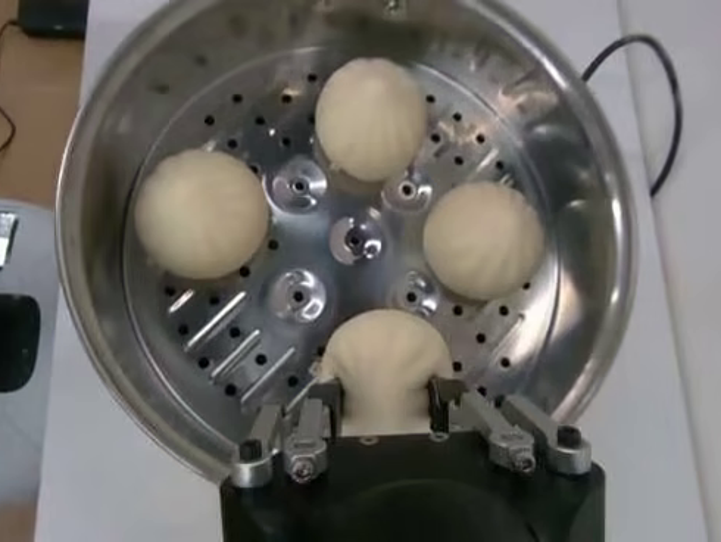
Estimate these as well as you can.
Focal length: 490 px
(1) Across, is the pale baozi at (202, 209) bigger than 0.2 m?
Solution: No.
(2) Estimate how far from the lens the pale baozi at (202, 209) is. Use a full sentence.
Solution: The pale baozi at (202, 209) is at a depth of 26 cm.
